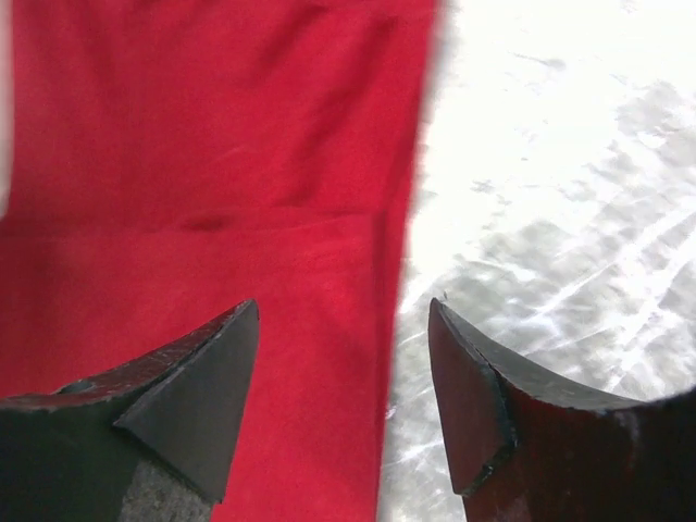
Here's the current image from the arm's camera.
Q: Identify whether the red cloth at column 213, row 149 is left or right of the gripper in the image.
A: left
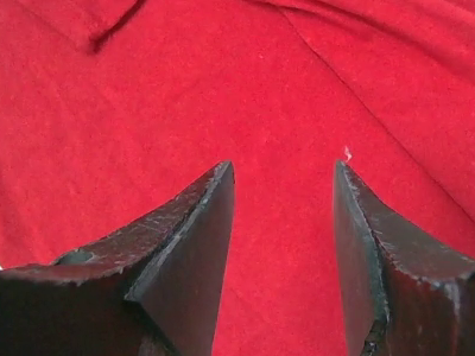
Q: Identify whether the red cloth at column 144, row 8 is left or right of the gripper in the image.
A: left
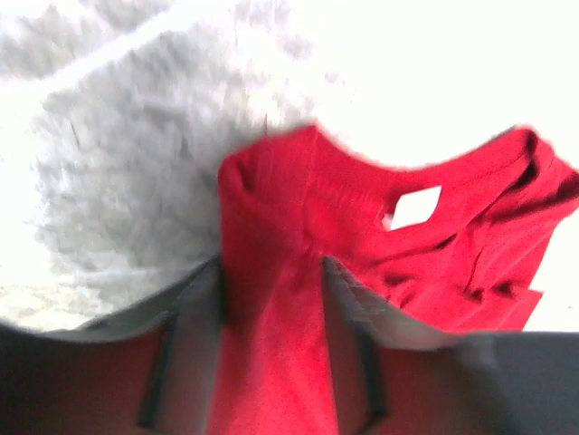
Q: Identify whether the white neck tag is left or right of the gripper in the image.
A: right
